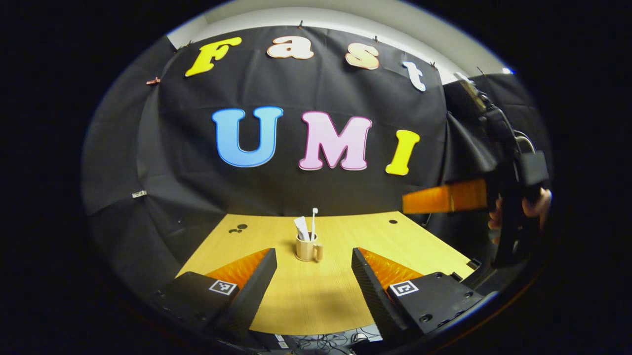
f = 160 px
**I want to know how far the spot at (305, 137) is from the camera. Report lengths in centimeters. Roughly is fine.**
68 cm

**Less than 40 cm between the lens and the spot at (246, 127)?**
no

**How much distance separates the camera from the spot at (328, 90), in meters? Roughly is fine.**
0.63 m

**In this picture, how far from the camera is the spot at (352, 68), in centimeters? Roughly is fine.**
59 cm

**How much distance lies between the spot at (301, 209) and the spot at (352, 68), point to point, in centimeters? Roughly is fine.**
88 cm

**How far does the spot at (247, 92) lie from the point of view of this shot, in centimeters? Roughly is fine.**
56 cm

